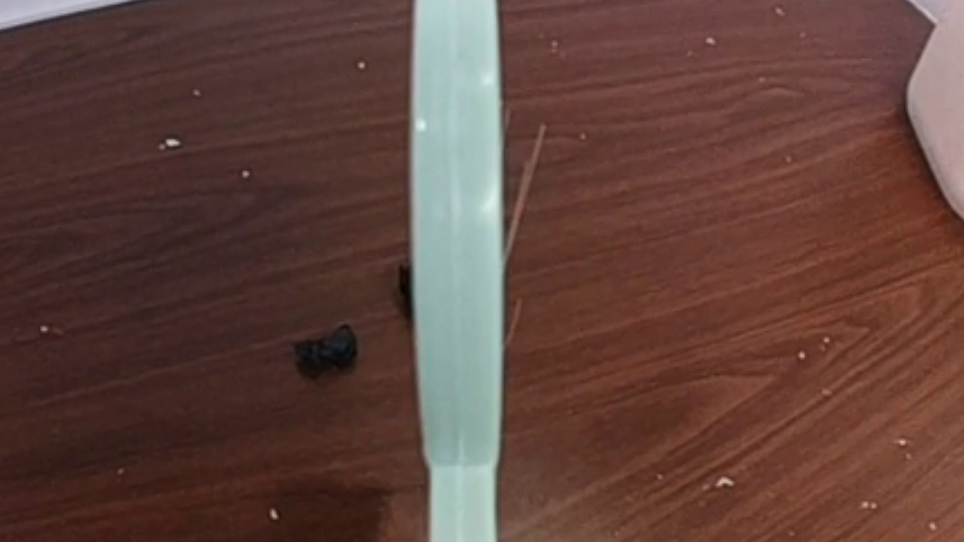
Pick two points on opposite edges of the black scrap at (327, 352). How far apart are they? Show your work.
Real size ~ 3.0 cm
Opposite edges: (297, 364), (356, 342)
Size in the image = sqrt((356 - 297)**2 + (364 - 342)**2) = 63 px
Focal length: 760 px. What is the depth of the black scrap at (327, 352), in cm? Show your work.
Depth = focal length * real size / size in the image = 760 * 3.0 / 63 = 36.2 cm
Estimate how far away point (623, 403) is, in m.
0.350
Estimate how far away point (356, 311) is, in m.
0.370
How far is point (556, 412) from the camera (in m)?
0.344
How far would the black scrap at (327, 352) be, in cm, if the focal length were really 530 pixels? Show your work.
Depth = focal length * real size / size in the image = 530 * 3.0 / 63 = 25.2 cm
